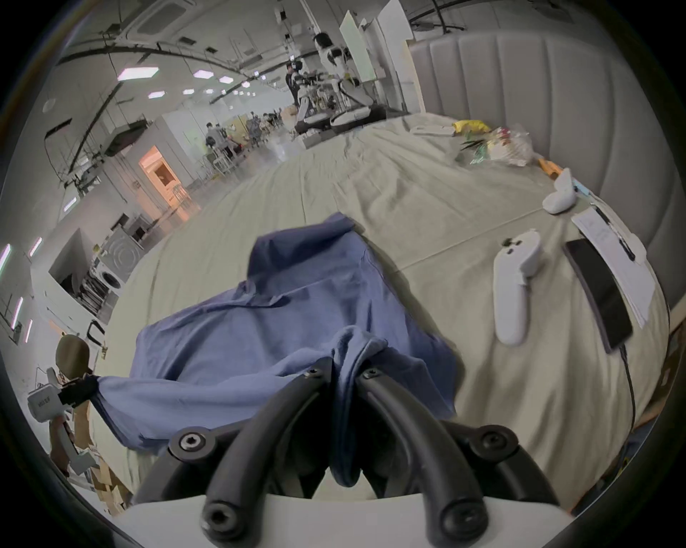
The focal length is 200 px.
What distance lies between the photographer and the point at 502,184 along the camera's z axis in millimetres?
269

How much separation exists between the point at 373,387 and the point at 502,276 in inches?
7.48

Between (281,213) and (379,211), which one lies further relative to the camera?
(281,213)

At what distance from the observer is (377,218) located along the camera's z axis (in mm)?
311

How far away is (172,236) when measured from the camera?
773 mm

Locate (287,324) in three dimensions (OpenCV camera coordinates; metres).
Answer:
(-0.068, 0.062, 0.239)

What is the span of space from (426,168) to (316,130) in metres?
3.266

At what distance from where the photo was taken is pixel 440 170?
1.126 ft

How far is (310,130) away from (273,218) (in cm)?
335.7

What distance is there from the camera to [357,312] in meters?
0.217

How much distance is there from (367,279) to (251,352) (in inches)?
6.74

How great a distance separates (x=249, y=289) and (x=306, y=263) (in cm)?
9.5

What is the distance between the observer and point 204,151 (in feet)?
16.205

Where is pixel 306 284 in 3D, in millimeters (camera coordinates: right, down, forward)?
(-48, 14, 266)

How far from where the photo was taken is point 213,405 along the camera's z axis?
17.2 centimetres

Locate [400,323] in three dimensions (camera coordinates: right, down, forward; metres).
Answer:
(0.053, 0.046, 0.180)

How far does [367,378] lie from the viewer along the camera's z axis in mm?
81

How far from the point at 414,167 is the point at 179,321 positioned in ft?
1.887

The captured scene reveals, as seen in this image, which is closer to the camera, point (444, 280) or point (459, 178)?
point (444, 280)

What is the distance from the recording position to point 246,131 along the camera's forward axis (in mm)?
4693

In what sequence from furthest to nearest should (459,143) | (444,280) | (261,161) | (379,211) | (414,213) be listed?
(261,161), (459,143), (379,211), (414,213), (444,280)

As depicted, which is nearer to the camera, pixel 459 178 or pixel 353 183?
pixel 459 178

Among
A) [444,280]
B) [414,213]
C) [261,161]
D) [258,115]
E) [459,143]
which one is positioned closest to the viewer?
[444,280]
